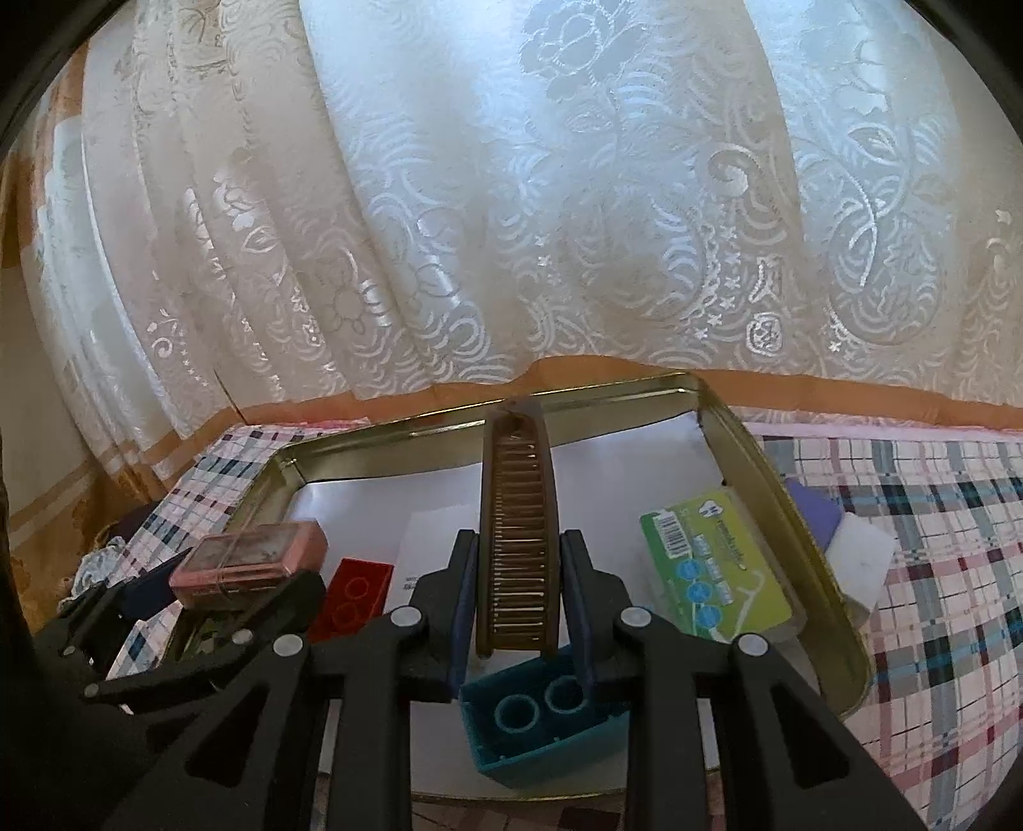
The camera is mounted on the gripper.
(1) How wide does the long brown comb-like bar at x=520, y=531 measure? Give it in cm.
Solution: 2.4cm
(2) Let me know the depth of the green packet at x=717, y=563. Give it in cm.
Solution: 13.5cm
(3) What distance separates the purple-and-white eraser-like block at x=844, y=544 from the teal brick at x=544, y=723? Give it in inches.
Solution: 6.0in
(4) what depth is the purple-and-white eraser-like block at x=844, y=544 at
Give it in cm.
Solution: 13.0cm
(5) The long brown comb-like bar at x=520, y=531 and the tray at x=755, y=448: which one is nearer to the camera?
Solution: the long brown comb-like bar
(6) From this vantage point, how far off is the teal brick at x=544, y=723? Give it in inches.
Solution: 3.6in
